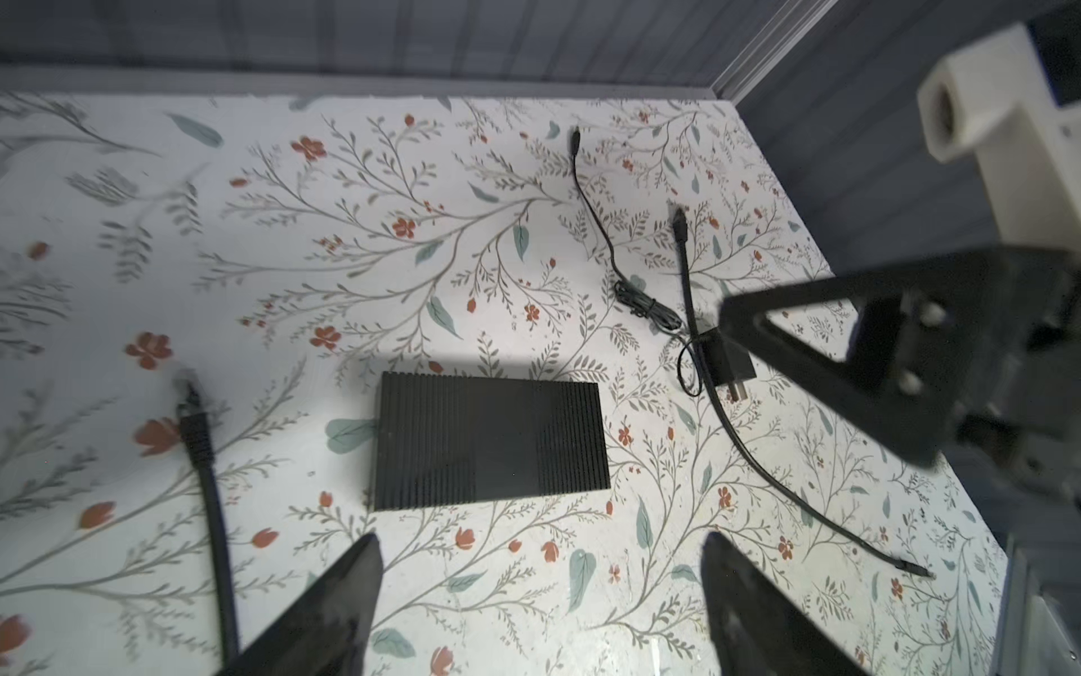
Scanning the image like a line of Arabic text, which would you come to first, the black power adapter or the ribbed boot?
the black power adapter

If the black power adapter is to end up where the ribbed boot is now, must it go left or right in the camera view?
left

